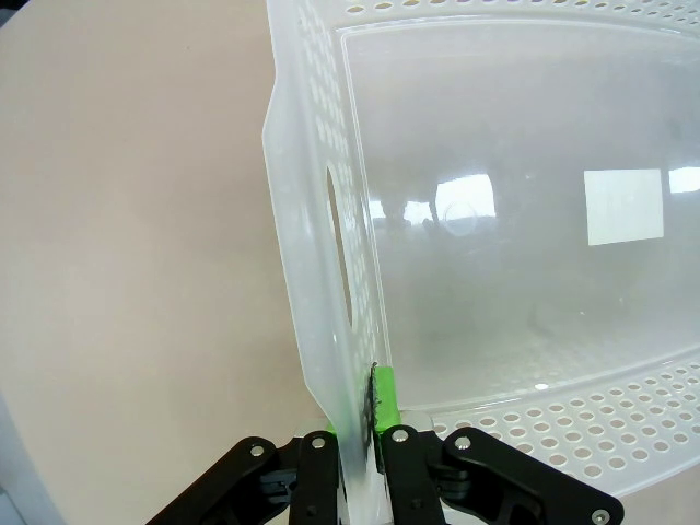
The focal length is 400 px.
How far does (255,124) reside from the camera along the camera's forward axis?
193 mm

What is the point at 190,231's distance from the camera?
0.692ft

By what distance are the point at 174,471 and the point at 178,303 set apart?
14.0 cm

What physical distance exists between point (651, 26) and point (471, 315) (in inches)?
7.86

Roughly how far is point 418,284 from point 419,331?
0.082 ft

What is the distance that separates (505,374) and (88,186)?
284mm

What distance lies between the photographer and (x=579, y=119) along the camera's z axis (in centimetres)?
16.7

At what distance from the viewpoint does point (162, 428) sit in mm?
245

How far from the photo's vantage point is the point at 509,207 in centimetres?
18.1

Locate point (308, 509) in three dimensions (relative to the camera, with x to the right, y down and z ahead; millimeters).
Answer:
(-9, 52, 75)

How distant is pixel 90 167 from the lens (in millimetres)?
218

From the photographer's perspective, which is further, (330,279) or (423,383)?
(423,383)

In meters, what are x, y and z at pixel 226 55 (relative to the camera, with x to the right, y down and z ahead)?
(-0.067, -0.116, 0.188)

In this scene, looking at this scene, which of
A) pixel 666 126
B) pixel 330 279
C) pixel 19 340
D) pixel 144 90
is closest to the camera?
pixel 330 279

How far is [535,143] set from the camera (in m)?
0.173

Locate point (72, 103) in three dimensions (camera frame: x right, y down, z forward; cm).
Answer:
(-19.4, -11.6, 21.2)

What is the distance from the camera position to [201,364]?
8.92 inches

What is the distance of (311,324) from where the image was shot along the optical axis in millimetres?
98

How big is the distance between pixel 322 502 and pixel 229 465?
2.7 cm

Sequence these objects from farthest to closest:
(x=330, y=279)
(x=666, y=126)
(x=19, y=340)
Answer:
(x=19, y=340) → (x=666, y=126) → (x=330, y=279)

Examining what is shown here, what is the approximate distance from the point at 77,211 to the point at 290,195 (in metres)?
0.221

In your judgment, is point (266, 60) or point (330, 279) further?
point (266, 60)

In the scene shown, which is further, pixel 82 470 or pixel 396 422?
pixel 82 470
